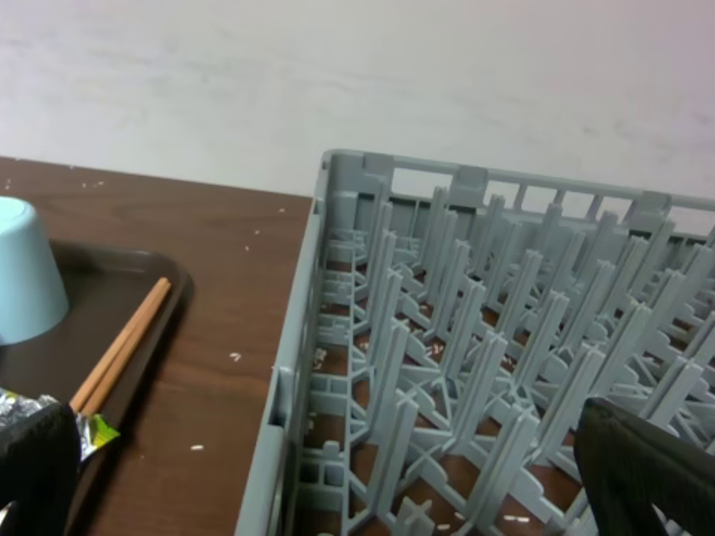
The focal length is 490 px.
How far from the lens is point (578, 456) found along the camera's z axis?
0.092 m

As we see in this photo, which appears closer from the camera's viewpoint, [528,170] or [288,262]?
[288,262]

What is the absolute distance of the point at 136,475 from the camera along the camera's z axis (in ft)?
0.840

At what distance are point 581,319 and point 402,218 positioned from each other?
0.618 feet

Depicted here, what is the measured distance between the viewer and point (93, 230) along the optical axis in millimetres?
465

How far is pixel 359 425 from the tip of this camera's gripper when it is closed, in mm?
213

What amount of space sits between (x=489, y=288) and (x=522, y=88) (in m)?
0.242

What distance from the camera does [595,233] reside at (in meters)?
0.448

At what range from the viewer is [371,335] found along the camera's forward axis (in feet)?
1.226

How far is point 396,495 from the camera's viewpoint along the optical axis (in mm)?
264

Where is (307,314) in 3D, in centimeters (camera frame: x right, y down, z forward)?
(-2.7, 2.5, 26.0)

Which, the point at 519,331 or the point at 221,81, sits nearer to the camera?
the point at 519,331

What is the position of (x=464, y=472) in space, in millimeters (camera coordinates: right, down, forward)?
(62, 120, 287)

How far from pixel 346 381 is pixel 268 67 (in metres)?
0.377

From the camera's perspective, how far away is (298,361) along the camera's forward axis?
22.3 cm

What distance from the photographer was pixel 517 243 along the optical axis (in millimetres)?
464

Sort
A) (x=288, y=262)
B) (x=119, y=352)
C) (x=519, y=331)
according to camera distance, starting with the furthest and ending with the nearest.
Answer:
(x=288, y=262)
(x=519, y=331)
(x=119, y=352)

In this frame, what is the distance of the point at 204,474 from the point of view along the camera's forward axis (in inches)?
10.40

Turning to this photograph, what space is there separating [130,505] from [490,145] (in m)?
0.503

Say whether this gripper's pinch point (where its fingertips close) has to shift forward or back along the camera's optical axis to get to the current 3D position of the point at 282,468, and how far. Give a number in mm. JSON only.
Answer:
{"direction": "forward", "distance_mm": 77}

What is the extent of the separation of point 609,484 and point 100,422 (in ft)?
0.871

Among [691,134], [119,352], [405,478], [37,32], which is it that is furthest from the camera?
[691,134]

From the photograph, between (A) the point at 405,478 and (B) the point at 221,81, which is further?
(B) the point at 221,81

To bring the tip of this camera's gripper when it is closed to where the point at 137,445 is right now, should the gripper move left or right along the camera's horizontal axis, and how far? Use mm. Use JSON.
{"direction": "left", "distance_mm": 122}

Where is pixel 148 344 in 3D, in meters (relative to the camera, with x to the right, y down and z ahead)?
(-0.147, 0.054, 0.332)

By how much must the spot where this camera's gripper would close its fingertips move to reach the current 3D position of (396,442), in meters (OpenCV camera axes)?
(0.024, 0.047, 0.131)

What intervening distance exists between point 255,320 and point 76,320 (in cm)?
13.2
